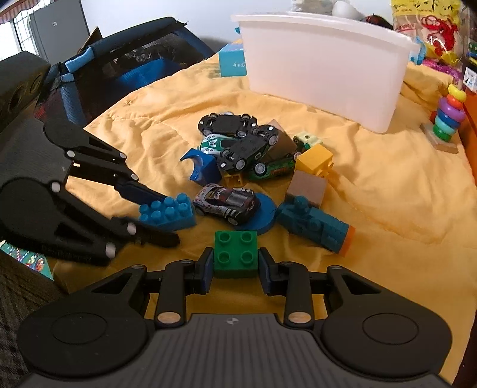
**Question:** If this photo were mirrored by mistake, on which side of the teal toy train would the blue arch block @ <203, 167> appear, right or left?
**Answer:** right

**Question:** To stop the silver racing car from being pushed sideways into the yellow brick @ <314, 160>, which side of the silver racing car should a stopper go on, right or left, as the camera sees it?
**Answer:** right

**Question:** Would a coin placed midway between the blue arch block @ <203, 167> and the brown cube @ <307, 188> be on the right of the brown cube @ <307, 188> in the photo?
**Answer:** no

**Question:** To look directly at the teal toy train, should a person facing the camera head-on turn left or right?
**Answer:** left

